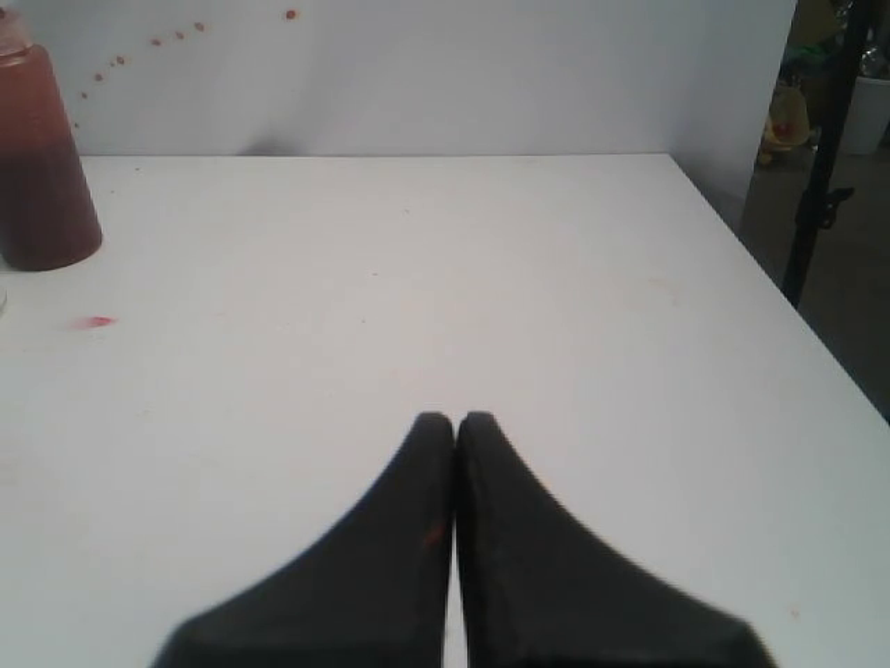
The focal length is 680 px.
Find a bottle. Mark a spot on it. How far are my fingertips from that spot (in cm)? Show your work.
Where the fingertips would meet: at (452, 498), depth ≈ 12.0 cm
Bottle: at (43, 167), depth ≈ 47.0 cm
Ahead = object depth - fingertip depth = 47.0 - 12.0 = 35.0 cm
Right of the fingertips ≈ -27.4 cm
Down from the fingertips ≈ -12.7 cm
Total distance = sqrt(ahead^2 + right^2 + down^2) = sqrt(35.0^2 + (-27.4)^2 + (-12.7)^2) = 46.2 cm
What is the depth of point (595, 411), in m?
0.388
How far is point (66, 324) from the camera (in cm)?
45.0
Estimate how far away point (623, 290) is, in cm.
49.4
